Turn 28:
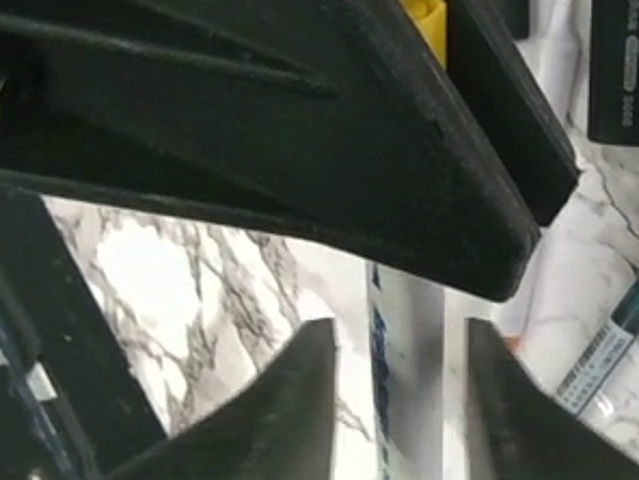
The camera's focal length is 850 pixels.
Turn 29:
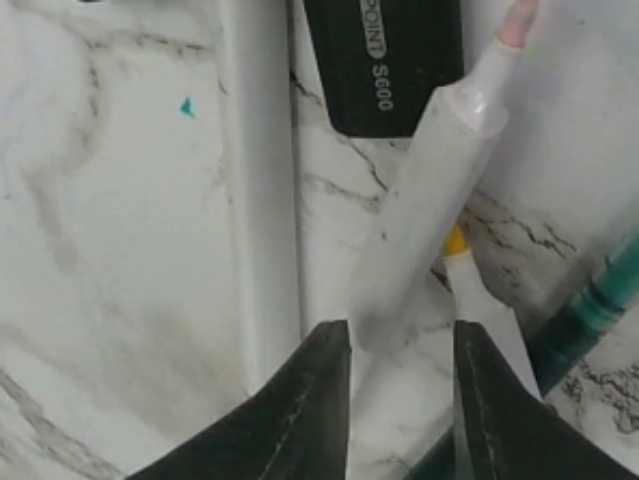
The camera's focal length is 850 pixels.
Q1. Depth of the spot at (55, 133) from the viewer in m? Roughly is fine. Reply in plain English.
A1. I'd say 0.18 m.

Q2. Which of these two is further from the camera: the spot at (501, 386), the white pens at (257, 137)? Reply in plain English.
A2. I'd go with the white pens at (257, 137).

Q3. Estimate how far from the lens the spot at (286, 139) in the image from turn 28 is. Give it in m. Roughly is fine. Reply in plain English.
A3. Maybe 0.11 m.

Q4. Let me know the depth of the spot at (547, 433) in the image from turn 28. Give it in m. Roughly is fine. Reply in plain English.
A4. Depth: 0.09 m.

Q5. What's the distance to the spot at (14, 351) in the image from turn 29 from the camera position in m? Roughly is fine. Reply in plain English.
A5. Depth: 0.22 m.

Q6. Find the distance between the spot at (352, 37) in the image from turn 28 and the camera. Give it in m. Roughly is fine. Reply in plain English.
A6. It's about 0.10 m away.

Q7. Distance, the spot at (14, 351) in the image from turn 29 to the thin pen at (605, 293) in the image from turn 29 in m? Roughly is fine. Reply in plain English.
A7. 0.14 m or so.

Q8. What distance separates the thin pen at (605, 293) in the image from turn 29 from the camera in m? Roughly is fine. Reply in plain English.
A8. Depth: 0.15 m.

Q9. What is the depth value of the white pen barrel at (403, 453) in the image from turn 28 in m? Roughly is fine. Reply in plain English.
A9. It's about 0.14 m away.

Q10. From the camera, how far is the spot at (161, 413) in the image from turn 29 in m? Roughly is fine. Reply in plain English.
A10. I'd estimate 0.21 m.

